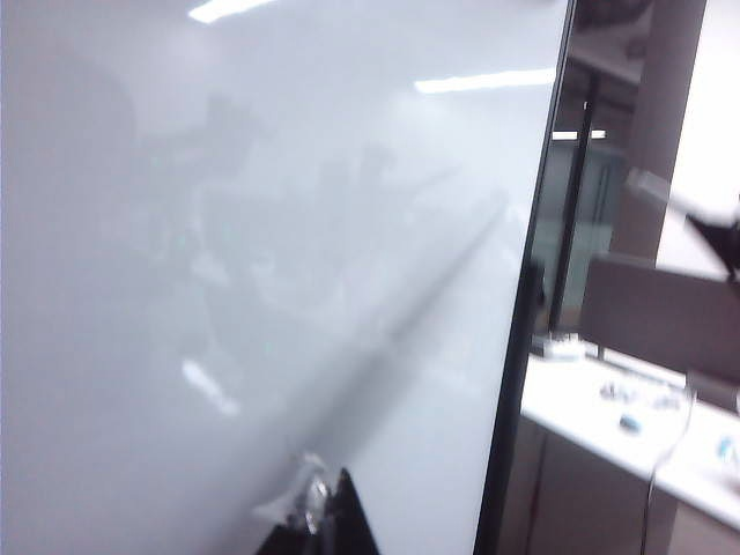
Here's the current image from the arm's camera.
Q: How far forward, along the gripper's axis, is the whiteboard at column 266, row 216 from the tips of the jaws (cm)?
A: 36.5
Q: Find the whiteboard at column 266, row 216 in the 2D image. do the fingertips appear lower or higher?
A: lower
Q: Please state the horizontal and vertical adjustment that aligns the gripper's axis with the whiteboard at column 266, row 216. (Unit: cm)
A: left 9.4, down 9.7
